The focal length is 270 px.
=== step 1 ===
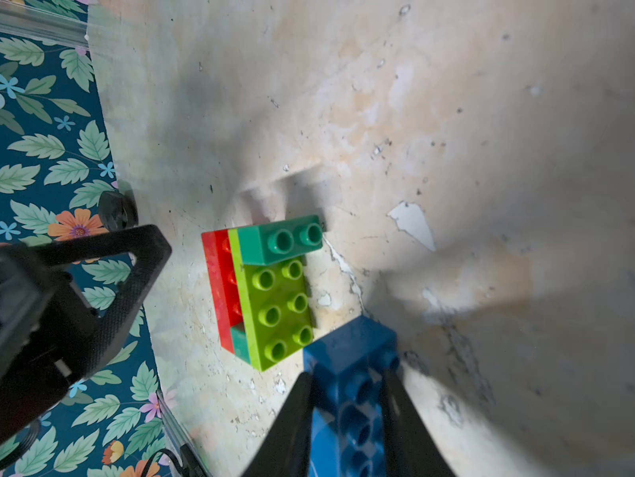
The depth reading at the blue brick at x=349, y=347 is 9.5 cm.
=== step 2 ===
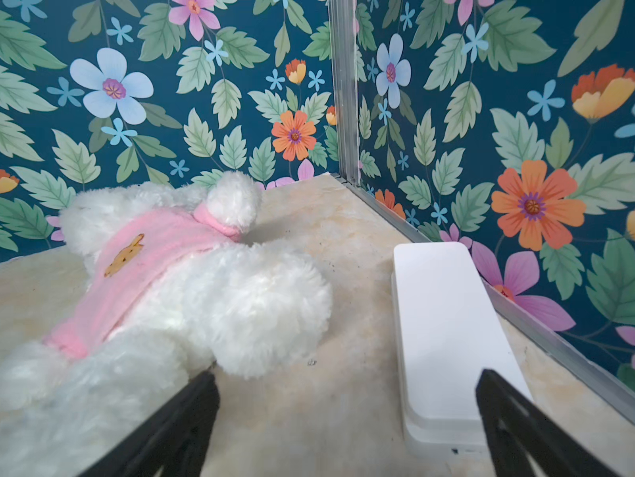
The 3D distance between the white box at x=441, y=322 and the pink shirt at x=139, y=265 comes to 21.0 cm.
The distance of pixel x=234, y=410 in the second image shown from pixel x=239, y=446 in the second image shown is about 2.3 cm.
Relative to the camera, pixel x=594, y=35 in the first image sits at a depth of 5.0 cm.
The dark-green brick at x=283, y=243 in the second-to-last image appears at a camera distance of 11.1 cm.
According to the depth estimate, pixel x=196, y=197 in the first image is 24.5 cm from the camera.
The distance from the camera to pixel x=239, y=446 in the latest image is 18.6 cm.
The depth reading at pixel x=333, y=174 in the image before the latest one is 11.4 cm.
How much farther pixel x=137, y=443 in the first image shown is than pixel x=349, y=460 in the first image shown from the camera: 56.9 cm.
